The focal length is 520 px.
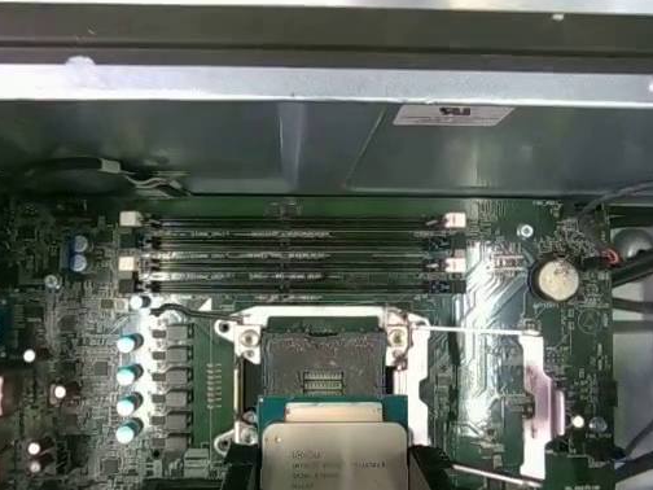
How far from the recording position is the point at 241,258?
245 mm

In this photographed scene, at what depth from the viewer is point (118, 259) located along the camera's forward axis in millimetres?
243

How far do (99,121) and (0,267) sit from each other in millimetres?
135

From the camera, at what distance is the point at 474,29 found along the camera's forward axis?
0.340 feet

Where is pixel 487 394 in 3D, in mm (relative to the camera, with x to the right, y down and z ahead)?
(78, 73, 250)

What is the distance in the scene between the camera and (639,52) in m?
0.11

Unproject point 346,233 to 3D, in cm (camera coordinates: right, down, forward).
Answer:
(0.9, -0.5, 25.0)

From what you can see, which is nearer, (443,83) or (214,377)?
(443,83)

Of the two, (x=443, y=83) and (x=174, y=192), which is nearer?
(x=443, y=83)

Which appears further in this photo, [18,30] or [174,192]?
[174,192]

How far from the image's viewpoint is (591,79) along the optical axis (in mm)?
107

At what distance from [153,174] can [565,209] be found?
7.79 inches

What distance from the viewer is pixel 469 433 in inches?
9.76

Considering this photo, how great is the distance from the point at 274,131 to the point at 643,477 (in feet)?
0.85

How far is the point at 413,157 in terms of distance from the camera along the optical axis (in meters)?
0.19

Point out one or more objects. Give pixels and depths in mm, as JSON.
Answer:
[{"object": "round silver coin battery", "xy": [555, 278], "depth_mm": 251}, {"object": "dark square metal-framed socket", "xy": [319, 364], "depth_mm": 242}, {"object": "green motherboard", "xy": [34, 244], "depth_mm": 241}]

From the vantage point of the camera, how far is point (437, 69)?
104 millimetres

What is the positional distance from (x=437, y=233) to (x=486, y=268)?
0.104 feet
